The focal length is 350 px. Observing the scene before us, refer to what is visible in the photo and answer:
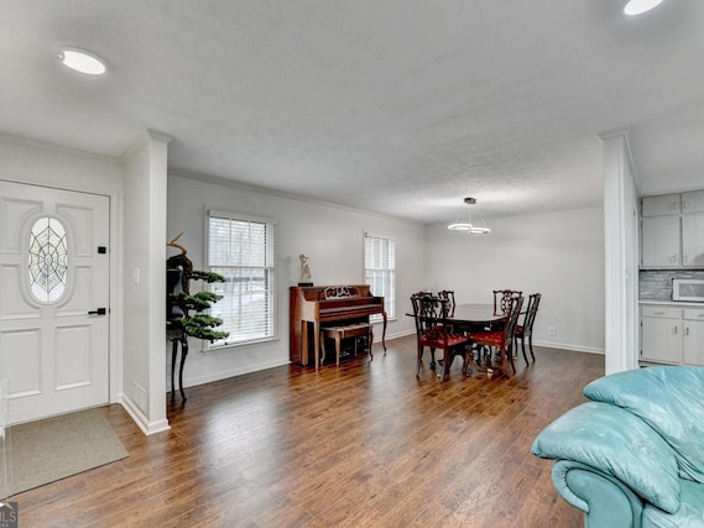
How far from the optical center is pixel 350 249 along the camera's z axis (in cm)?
606

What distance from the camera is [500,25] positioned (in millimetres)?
1642

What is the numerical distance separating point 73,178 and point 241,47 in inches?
97.4

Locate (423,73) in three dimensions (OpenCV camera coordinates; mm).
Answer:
(404, -1087, 2026)

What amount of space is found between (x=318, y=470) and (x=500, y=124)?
281cm

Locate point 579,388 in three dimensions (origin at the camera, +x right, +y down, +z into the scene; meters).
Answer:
(2.52, 1.39, 4.03)

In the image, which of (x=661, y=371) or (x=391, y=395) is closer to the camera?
(x=661, y=371)

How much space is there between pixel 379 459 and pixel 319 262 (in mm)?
3408

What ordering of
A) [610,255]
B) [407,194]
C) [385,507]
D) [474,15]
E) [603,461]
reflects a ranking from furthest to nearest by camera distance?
[407,194]
[610,255]
[385,507]
[474,15]
[603,461]

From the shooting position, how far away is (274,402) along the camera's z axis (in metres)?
3.46

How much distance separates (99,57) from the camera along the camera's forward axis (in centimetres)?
180

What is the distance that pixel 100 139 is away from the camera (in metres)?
2.91

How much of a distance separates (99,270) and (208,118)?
6.31ft

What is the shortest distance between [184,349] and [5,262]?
64.6 inches

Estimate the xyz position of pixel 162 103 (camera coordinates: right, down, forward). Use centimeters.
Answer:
(-129, -109, 233)

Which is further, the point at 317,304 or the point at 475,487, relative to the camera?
the point at 317,304

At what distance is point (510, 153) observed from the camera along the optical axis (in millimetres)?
3412

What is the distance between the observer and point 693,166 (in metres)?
3.91

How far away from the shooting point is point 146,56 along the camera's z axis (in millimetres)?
1805

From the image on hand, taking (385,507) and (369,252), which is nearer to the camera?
(385,507)

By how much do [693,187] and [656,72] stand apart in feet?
12.7

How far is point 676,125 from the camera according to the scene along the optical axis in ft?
9.20

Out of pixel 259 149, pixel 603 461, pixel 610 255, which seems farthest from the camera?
pixel 259 149
